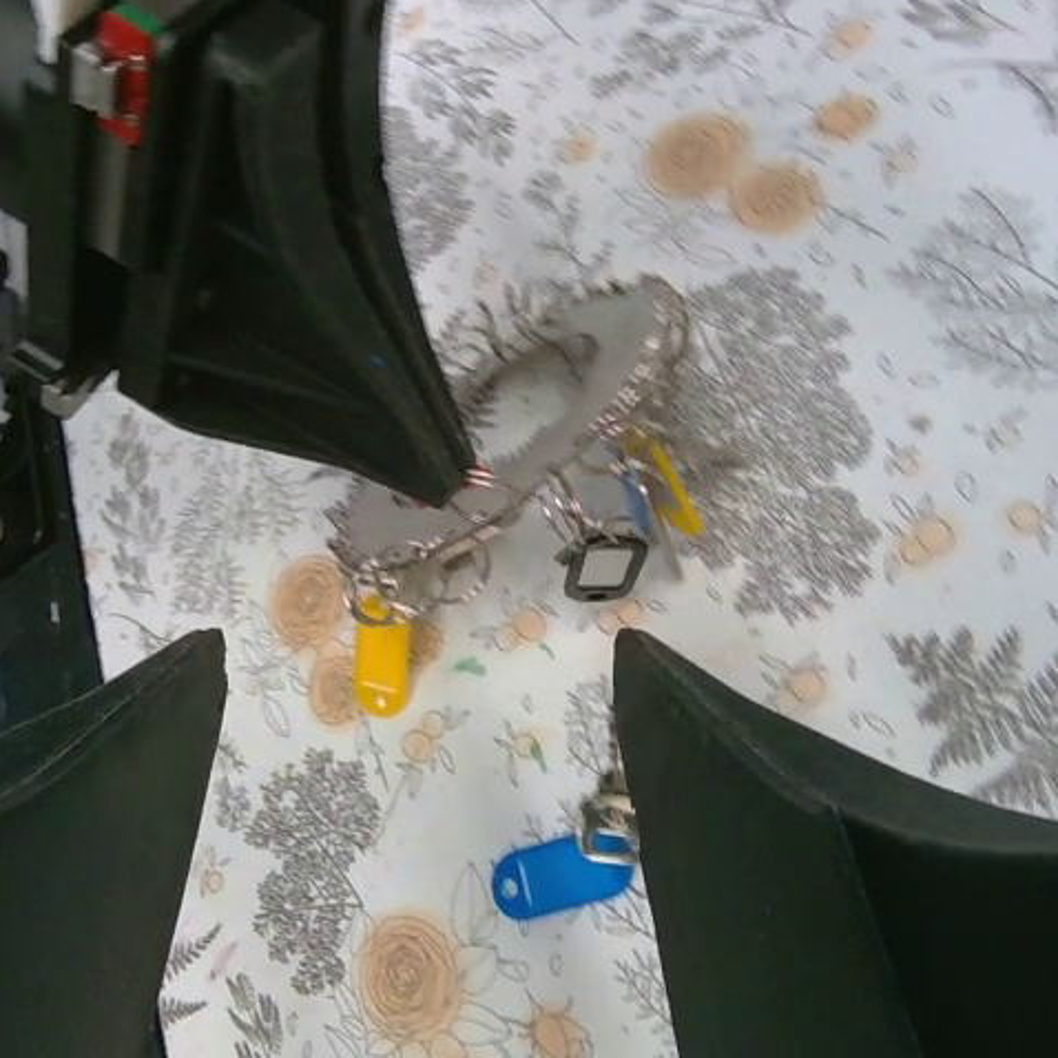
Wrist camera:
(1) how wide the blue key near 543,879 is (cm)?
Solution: 2.1 cm.
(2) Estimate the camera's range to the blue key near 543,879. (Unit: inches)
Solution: 11.1 in.
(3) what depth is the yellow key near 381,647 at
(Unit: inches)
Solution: 12.7 in.
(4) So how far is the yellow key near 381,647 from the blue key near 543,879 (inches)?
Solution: 3.9 in.
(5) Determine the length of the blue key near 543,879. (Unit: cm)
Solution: 3.9 cm.
